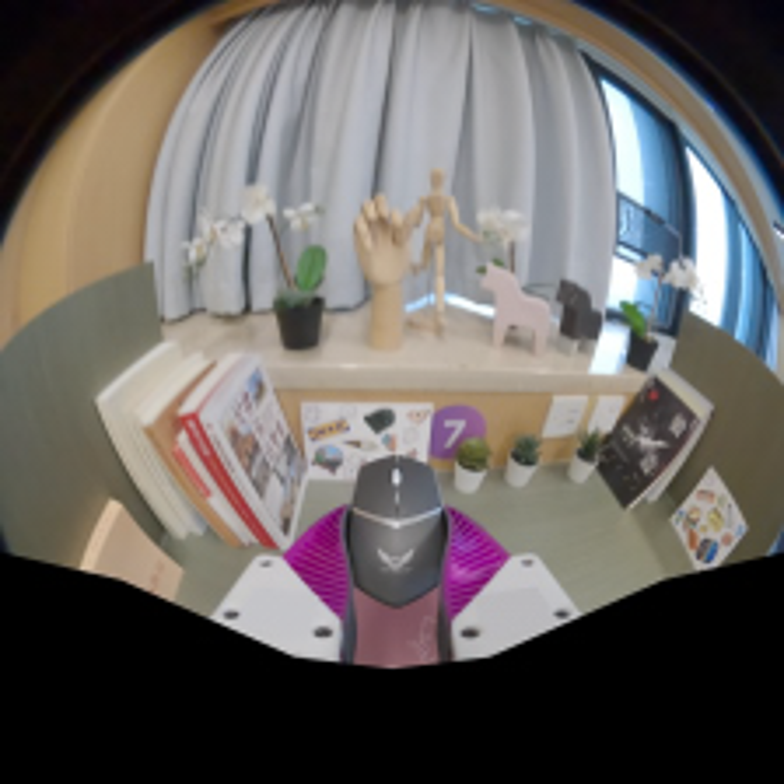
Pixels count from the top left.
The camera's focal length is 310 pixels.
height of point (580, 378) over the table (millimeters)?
206
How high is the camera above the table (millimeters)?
407
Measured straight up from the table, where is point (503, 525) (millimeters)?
0
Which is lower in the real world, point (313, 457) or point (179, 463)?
point (313, 457)
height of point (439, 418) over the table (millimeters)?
123
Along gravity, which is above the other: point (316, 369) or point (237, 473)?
point (316, 369)
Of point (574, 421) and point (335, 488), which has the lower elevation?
point (335, 488)
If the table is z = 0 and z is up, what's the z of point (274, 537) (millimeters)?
37
